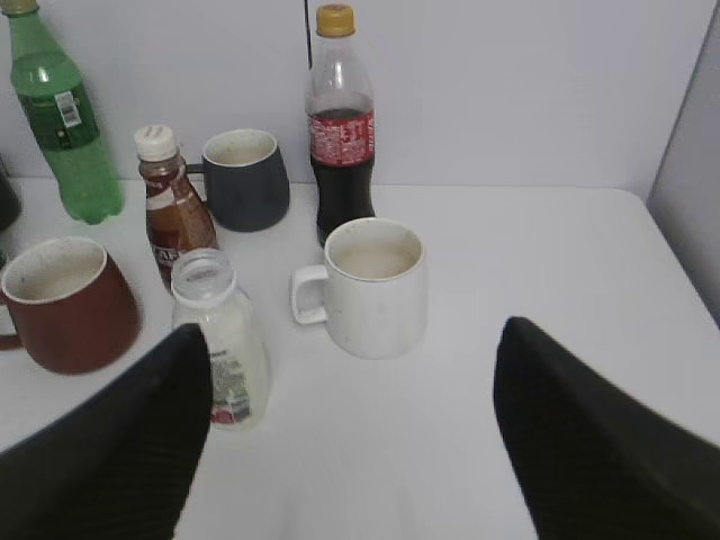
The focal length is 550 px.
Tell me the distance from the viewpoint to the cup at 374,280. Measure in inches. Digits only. 16.1
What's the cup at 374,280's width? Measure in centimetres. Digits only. 10.7
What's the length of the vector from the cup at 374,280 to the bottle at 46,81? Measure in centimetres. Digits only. 37.0
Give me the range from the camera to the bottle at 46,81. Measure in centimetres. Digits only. 52.0
